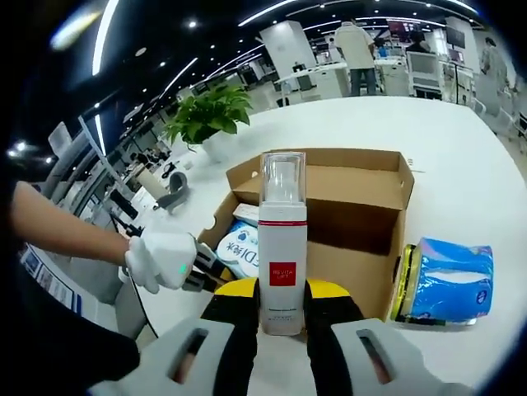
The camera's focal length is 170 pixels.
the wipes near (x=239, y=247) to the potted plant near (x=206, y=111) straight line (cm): 53.1
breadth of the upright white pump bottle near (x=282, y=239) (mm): 26
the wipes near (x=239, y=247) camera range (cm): 26.2
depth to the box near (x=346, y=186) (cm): 25.1
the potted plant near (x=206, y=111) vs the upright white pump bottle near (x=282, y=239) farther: potted plant
